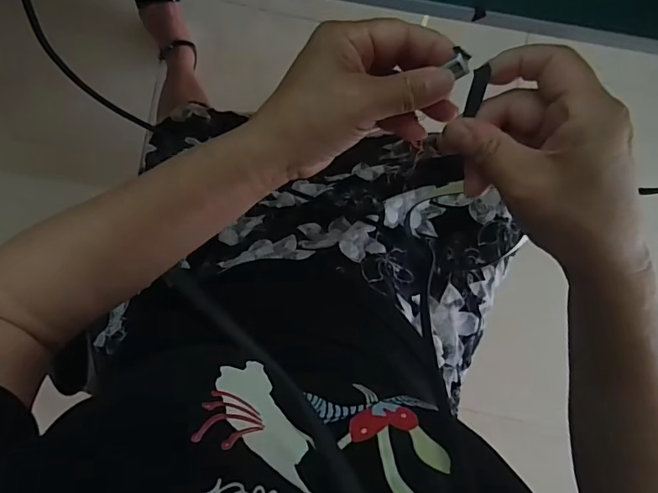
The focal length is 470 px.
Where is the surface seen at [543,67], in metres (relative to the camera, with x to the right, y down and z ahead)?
(0.100, -0.085, 0.221)

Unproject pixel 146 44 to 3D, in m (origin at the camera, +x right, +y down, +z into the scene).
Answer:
(-0.423, -0.467, 1.046)

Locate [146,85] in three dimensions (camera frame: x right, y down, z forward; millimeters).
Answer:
(-436, -386, 1087)

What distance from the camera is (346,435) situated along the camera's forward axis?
0.752 ft

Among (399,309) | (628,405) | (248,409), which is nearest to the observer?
(248,409)

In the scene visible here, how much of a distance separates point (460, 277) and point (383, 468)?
34.1 cm

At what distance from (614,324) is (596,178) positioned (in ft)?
0.266

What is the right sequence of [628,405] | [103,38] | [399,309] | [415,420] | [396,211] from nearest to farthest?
[415,420] → [628,405] → [399,309] → [396,211] → [103,38]

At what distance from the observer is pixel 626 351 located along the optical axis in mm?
250

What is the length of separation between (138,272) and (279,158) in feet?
0.356

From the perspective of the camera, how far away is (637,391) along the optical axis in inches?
10.22

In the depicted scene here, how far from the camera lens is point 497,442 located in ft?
2.587

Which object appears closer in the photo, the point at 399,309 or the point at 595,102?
the point at 595,102

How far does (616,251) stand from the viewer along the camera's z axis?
8.61 inches

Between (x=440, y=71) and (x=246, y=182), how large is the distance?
11.8cm

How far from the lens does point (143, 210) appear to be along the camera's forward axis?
24.8 centimetres

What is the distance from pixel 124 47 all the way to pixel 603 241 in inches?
43.17

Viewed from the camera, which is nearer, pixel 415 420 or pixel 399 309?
pixel 415 420

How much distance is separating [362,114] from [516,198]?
84 millimetres

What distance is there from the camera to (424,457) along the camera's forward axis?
0.710 ft

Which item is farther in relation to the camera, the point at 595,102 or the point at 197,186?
the point at 197,186

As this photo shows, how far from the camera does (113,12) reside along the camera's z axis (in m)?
0.977

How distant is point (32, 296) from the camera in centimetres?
24.5
